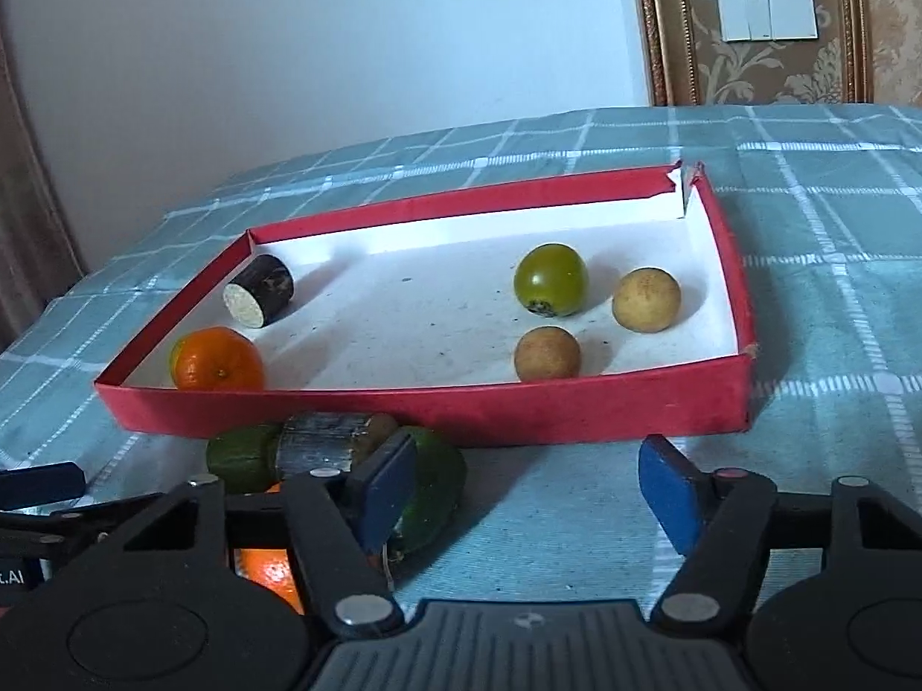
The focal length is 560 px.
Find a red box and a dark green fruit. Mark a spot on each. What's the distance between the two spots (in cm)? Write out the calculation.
Red box: pixel (353, 342), depth ≈ 27.9 cm
Dark green fruit: pixel (552, 275), depth ≈ 25.3 cm
Difference in the image plane ≈ 10.6 cm
Depth difference = 27.9 − 25.3 = 2.6 cm
Straight-line distance = √(difference in the image plane² + depth difference²) = √(10.6² + 2.6²) = 10.9 cm
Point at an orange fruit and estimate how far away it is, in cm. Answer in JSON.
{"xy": [213, 358], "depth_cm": 21.9}
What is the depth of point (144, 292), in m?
0.41
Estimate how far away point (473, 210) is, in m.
0.35
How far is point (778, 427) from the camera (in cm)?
18.5
